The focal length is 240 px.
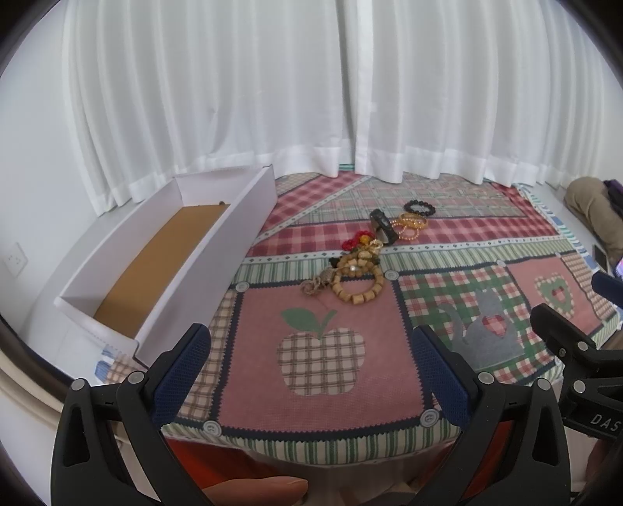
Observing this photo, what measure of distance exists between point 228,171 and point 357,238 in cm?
34.1

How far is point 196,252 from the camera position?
0.995ft

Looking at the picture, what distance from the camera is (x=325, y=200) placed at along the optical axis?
58.1 cm

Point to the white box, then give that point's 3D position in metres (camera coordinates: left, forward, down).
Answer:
[164, 269], at (0.300, 0.432, 0.024)

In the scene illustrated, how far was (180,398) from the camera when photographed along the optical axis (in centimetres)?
7.0

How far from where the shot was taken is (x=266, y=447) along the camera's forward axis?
200 millimetres

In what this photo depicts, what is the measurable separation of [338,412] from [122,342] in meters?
0.254

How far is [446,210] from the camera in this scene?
517 millimetres

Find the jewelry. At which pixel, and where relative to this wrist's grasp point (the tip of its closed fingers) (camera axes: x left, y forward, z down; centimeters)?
(362, 269), offset (-8.6, 25.1, -1.6)

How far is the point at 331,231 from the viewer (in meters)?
0.486

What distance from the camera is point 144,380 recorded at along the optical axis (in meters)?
0.060

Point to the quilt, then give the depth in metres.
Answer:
(323, 389), 0.250 metres

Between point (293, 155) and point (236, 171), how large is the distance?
0.746ft

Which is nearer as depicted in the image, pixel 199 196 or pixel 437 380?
pixel 437 380

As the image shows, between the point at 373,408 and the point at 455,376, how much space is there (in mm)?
209

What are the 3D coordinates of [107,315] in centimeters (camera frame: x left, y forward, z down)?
(40.1, 34.1, 11.5)

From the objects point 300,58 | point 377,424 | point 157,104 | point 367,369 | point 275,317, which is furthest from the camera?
point 157,104

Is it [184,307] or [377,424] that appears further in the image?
[184,307]

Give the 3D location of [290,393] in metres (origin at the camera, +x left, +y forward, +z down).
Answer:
(0.022, 0.250, 0.160)

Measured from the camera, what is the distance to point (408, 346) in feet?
0.921

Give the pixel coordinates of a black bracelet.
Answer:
(419, 206)
